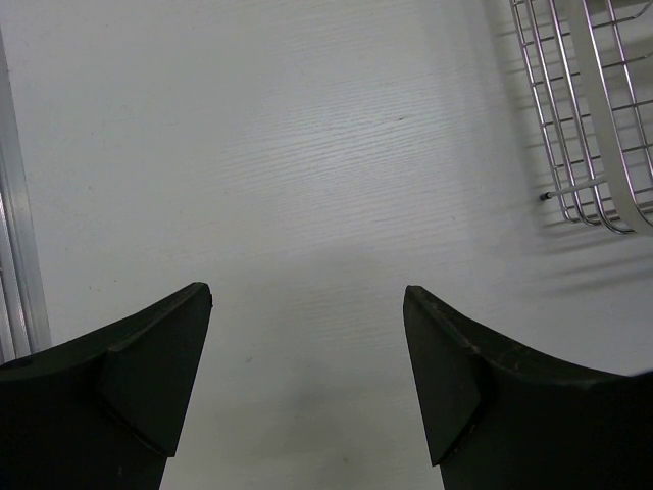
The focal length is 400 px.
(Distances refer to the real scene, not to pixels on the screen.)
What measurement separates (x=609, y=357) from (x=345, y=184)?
237 mm

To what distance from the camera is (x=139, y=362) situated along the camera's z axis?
0.311 ft

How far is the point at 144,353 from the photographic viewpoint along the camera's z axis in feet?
0.318

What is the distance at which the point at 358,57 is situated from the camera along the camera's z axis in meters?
0.310

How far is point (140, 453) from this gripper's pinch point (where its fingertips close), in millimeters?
73

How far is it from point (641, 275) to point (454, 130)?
0.579 ft

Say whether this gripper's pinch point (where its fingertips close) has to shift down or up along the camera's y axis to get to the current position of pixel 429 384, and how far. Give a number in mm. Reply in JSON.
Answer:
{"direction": "down", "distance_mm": 22}

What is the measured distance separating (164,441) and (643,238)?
1.136 ft

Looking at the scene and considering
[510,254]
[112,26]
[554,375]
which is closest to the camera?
[554,375]

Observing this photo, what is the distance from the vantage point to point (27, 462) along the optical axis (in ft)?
0.207

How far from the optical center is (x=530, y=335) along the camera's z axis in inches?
11.77

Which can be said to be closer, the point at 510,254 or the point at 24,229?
the point at 510,254

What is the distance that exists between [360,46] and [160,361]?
0.287 meters

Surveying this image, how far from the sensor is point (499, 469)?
0.241ft

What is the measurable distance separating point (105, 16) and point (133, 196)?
0.149 metres

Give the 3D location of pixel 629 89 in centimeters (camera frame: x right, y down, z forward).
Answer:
(23.2, -11.9, 29.6)

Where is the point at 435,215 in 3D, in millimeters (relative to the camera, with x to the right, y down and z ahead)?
(88, -25, 304)

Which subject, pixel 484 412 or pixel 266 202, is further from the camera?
pixel 266 202

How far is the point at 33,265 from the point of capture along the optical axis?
32.4 cm

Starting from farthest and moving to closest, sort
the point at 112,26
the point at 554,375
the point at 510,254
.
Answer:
the point at 112,26
the point at 510,254
the point at 554,375

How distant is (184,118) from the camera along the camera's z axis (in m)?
0.316

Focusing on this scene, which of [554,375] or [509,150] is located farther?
[509,150]

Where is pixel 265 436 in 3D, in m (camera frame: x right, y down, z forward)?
(-0.041, 0.145, 0.307)

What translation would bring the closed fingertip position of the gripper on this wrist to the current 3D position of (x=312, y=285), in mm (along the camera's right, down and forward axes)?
(1, 11, 158)

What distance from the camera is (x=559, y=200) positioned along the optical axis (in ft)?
0.971

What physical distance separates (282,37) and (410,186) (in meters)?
0.155

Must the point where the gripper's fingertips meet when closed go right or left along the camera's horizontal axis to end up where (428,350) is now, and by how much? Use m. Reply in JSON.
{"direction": "right", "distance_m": 0.037}
